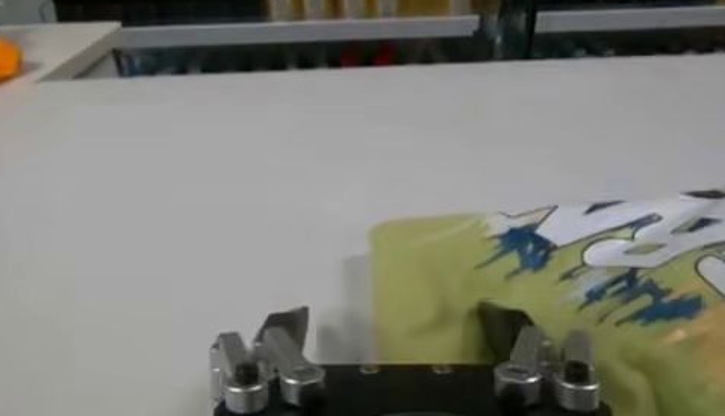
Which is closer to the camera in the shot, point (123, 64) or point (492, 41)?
point (492, 41)

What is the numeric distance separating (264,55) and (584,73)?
0.89 meters

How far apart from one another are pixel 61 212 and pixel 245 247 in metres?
0.14

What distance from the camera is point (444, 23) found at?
1.01 meters

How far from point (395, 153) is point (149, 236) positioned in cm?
18.7

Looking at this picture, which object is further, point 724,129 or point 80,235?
point 724,129

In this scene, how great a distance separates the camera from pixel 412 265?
254 millimetres

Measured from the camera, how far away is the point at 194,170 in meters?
0.38

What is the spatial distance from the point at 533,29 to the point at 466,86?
1.800 feet

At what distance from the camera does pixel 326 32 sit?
39.58 inches

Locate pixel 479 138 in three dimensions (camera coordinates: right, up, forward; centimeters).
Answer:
(9.6, 5.7, 40.8)

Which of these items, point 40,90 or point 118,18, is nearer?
point 40,90

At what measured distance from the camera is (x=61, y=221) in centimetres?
32.3

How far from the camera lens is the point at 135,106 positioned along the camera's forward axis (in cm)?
47.4

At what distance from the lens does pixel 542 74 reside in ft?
1.71

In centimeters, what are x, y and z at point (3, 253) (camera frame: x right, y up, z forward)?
(-21.4, -2.7, 29.7)

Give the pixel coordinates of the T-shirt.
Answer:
[637,291]

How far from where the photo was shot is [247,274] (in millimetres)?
278
